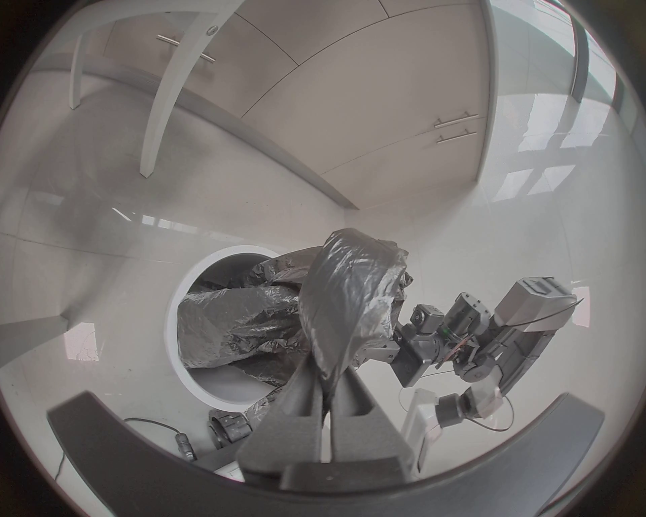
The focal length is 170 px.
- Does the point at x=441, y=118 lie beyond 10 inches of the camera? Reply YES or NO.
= YES
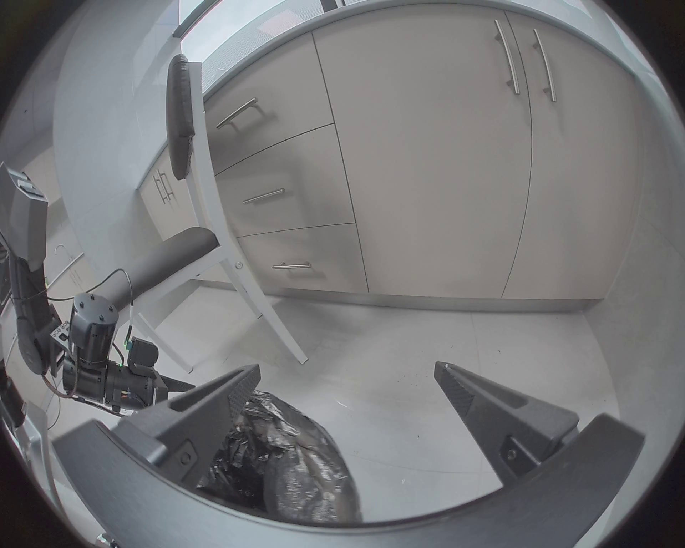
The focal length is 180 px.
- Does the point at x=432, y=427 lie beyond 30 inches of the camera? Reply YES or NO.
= NO
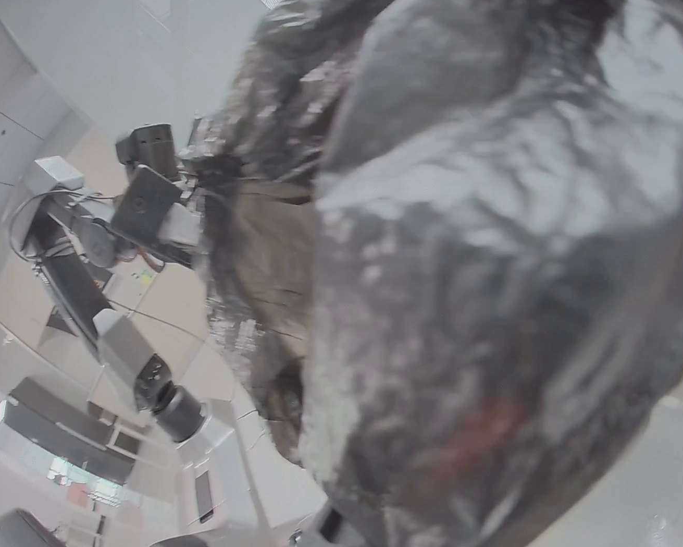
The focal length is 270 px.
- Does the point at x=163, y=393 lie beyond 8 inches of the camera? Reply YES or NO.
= YES
